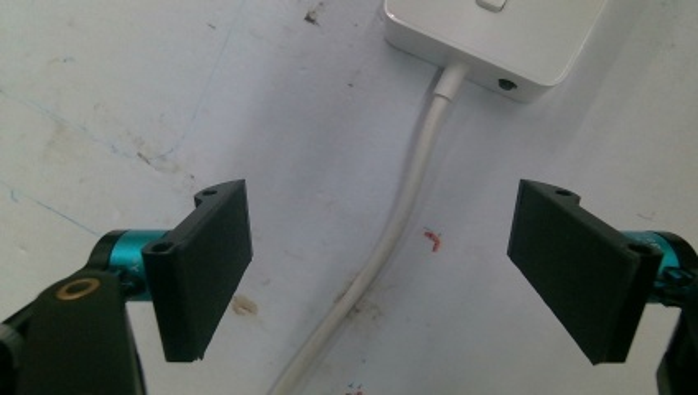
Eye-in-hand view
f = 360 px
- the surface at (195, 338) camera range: 7 cm
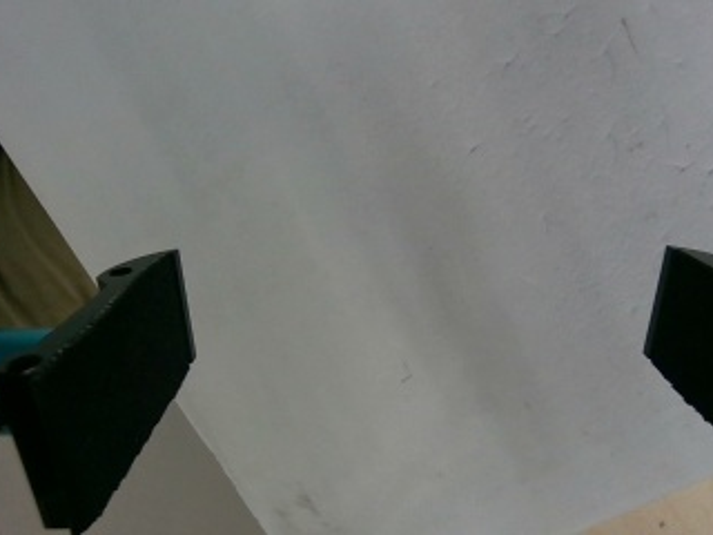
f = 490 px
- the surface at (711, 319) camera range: 8 cm
